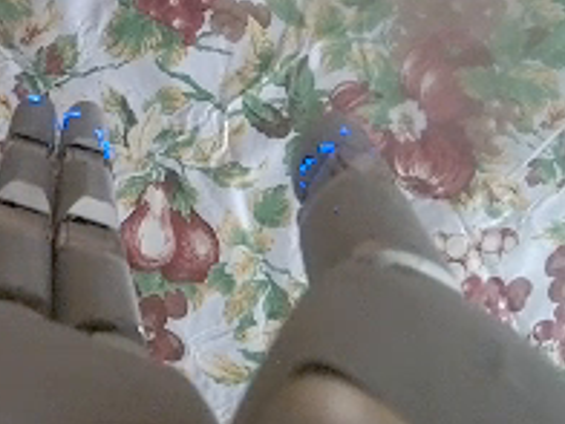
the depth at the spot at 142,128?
53 centimetres.

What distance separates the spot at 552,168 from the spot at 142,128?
33 centimetres.

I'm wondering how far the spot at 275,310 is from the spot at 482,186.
19 centimetres.

